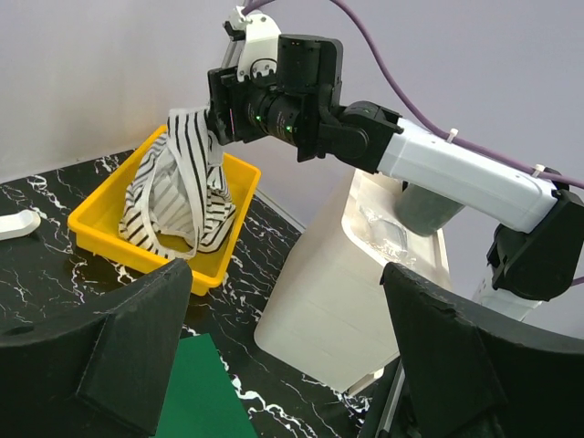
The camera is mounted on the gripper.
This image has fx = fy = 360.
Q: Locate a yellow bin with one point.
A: 137,258
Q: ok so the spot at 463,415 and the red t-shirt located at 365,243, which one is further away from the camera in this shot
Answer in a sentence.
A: There isn't a red t-shirt in this view.
